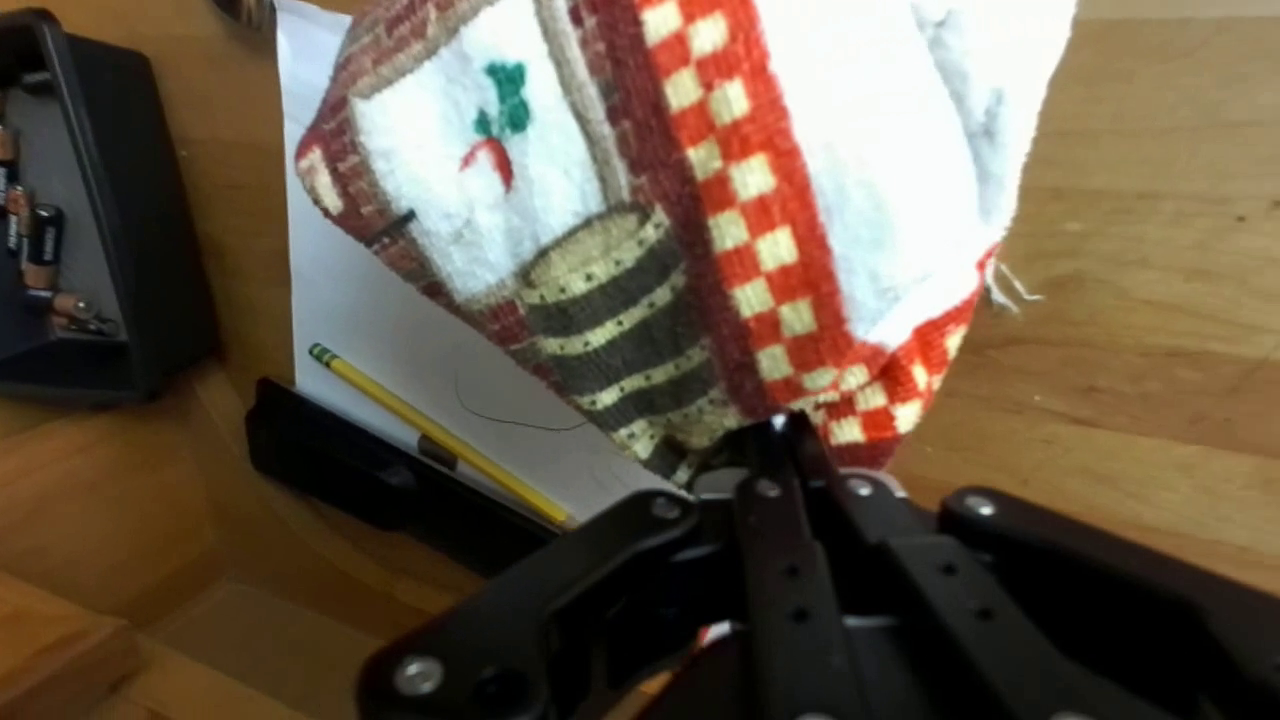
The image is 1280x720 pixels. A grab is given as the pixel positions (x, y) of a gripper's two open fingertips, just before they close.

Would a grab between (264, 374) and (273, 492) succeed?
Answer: No

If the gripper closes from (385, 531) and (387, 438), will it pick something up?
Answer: Yes

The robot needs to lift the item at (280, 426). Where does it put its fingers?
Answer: [[368, 415], [374, 538]]

